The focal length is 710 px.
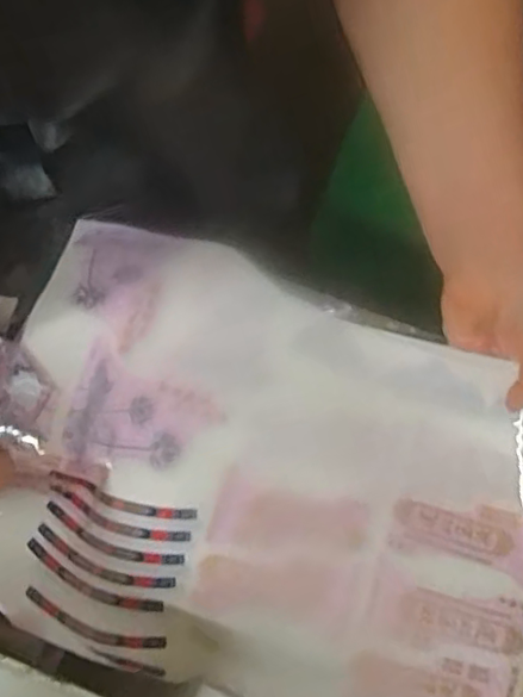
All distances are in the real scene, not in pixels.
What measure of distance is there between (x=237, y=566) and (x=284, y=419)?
0.370 feet

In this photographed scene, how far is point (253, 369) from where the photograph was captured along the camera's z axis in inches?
21.23

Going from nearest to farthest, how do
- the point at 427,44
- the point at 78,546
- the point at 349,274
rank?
1. the point at 427,44
2. the point at 78,546
3. the point at 349,274

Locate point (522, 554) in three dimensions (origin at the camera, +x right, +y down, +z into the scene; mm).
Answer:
(185, 147, 496)

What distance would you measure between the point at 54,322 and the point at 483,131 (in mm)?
307

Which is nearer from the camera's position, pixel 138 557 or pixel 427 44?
pixel 427 44

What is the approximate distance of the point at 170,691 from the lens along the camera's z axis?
0.47 m

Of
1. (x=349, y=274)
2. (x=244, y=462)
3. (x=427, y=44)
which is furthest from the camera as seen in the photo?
(x=349, y=274)

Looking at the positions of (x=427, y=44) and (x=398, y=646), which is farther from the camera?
(x=398, y=646)

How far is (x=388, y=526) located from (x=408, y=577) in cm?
3.9

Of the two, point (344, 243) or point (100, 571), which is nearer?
point (100, 571)

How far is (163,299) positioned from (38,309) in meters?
0.09

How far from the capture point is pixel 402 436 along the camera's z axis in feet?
1.74

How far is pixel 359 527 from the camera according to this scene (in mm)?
517

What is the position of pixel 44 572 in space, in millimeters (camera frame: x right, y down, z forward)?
(-137, 142, 442)

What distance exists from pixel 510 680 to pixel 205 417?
277 millimetres

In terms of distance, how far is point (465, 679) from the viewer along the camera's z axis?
46.9 centimetres

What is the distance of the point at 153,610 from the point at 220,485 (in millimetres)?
98

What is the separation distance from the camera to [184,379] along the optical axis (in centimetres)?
52.7

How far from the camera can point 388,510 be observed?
519 millimetres

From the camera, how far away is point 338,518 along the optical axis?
518 millimetres

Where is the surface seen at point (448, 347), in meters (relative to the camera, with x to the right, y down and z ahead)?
(0.139, 0.000, 0.530)

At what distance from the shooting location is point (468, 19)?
37.1 cm
